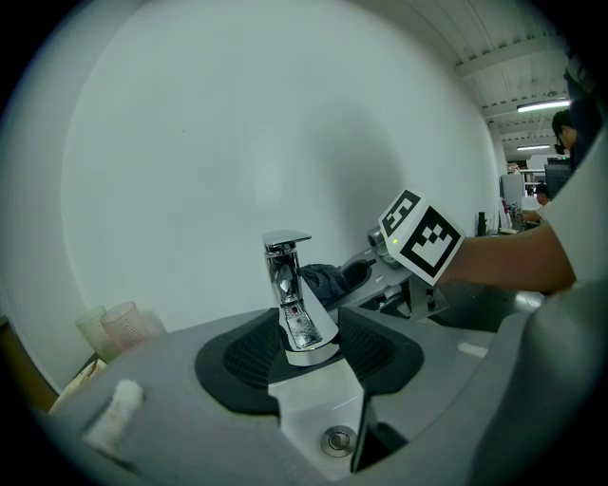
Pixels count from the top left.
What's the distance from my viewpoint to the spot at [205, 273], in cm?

About 21 centimetres from the camera.

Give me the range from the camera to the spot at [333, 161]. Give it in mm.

It's roughly 262 millimetres from the lens.

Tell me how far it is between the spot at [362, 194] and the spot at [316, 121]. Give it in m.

Estimated: 0.18 metres.

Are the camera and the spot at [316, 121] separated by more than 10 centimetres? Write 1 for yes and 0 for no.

1

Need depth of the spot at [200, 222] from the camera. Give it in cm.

That's 20 centimetres.

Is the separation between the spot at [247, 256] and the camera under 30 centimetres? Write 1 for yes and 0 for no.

1

